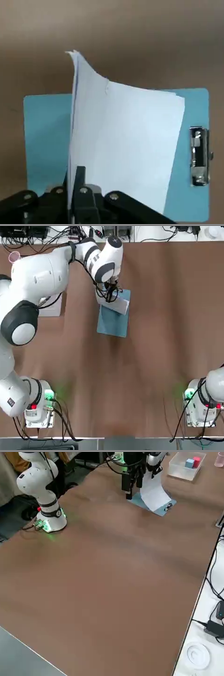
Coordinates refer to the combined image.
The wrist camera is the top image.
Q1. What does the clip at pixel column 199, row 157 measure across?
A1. 0.032 meters

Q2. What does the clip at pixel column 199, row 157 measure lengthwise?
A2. 0.096 meters

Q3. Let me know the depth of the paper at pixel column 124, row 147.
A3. 0.282 meters

